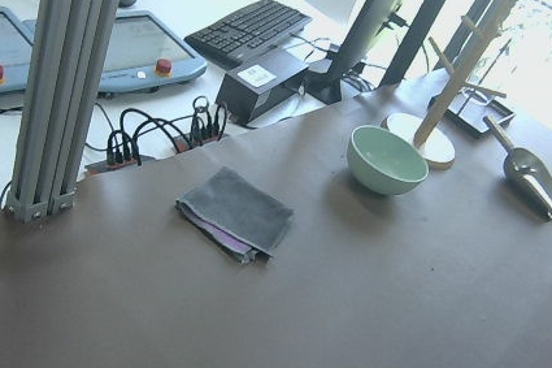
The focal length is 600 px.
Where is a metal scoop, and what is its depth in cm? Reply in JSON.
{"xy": [526, 172], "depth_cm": 114.8}
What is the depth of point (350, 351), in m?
0.679
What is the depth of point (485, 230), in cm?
98.7
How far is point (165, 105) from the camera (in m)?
1.104
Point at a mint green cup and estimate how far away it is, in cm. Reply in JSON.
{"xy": [385, 163], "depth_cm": 98.8}
